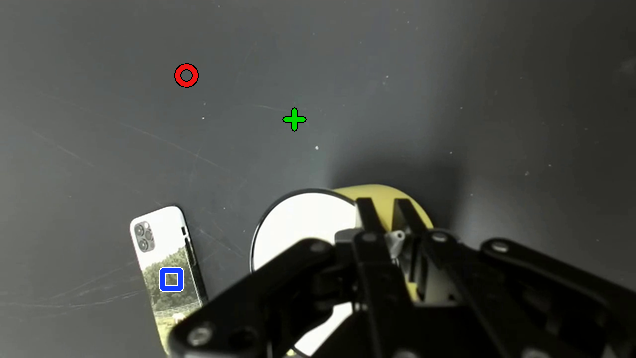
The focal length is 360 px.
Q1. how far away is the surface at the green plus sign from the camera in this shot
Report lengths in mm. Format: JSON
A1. {"result_mm": 296}

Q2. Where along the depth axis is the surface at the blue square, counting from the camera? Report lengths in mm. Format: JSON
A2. {"result_mm": 372}

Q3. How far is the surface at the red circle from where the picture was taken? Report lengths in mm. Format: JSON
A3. {"result_mm": 345}

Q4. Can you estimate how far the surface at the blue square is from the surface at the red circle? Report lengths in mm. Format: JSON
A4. {"result_mm": 203}

